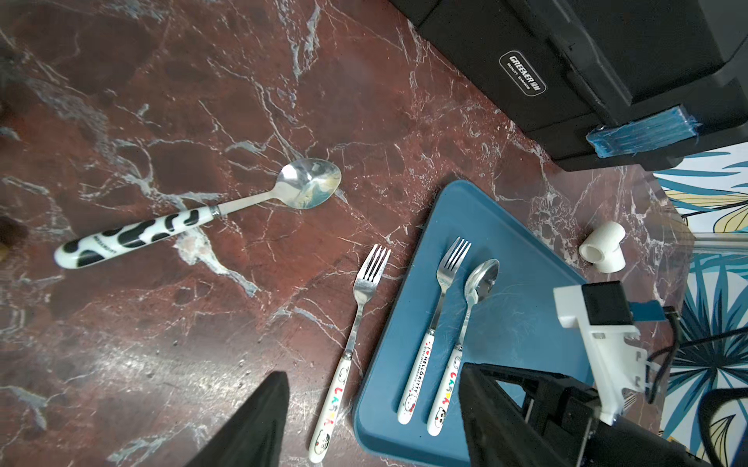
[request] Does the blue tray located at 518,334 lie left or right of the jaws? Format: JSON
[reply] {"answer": "right"}
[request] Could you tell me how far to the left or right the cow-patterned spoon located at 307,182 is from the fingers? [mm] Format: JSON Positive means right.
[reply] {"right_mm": -49}
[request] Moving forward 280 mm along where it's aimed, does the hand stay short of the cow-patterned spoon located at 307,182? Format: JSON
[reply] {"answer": false}
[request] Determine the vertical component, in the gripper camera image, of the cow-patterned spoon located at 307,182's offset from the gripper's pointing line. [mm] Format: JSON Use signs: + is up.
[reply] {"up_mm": 31}
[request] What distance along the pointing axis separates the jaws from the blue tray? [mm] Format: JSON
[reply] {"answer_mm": 180}
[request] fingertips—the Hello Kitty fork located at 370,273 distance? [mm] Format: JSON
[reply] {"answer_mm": 154}
